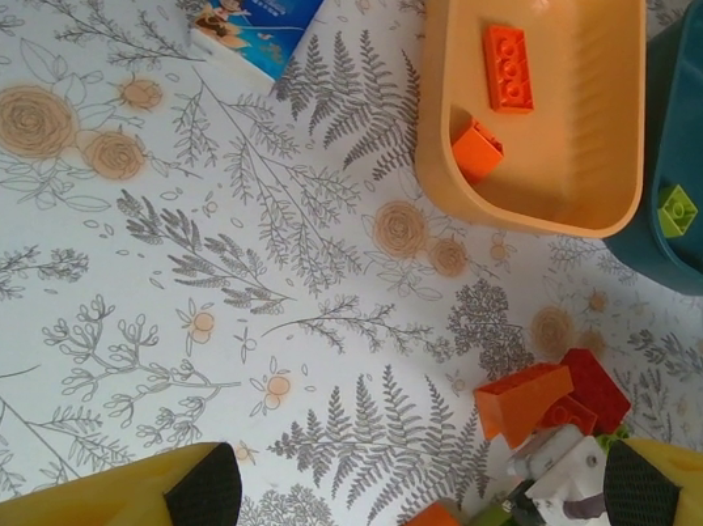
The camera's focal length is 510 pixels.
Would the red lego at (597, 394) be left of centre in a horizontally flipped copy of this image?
Yes.

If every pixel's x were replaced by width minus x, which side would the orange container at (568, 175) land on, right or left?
Left.

